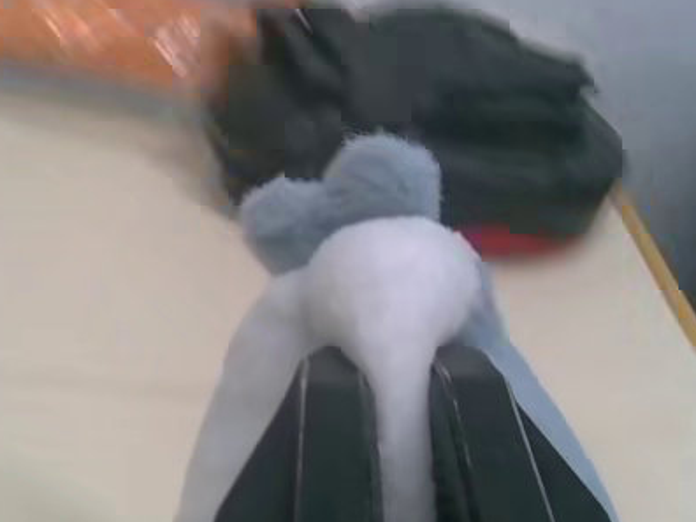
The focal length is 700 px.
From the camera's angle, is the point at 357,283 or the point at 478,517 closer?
the point at 478,517

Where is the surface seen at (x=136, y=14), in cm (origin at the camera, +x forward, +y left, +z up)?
(50.7, 15.2, 17.6)

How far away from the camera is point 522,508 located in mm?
60

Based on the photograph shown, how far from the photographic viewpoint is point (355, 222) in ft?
0.346

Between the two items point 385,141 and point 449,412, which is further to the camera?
point 385,141

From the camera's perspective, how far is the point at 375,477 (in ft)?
0.210

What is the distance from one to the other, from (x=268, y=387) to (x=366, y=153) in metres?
0.040

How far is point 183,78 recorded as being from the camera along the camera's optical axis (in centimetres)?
49.8

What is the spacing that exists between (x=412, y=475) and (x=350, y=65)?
0.349m

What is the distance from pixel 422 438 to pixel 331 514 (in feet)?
0.058

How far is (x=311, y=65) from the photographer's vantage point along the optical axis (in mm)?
401

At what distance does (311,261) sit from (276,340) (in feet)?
0.046

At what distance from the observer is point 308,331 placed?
9.6cm

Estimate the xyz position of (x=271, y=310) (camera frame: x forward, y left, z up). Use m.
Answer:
(0.108, 0.012, -0.008)

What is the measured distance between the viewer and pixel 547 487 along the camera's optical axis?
6.4 cm

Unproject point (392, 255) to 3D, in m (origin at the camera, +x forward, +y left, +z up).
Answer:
(0.091, -0.006, 0.001)

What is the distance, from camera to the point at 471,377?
0.247ft

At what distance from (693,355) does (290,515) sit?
36.5 centimetres

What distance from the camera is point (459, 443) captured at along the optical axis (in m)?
0.067

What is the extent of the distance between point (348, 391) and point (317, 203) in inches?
1.84
